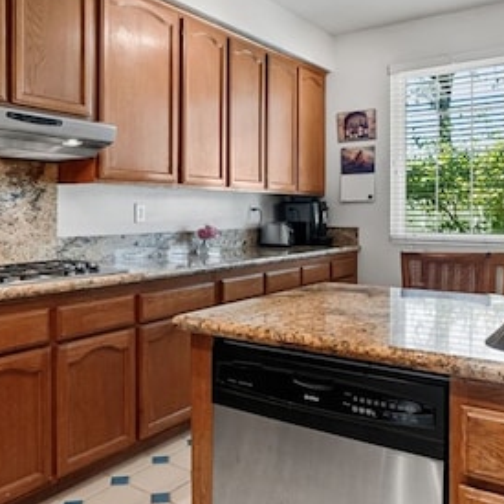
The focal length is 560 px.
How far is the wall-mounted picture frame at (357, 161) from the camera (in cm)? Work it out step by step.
Edge pixels: (340, 159), (375, 159)
Real span ≈ 28.4 cm
Span in the image = 375 - 340 = 35 px
Distance from the camera = focal length × real span / span in the image = 560 × 28.4 / 35 = 454.4 cm
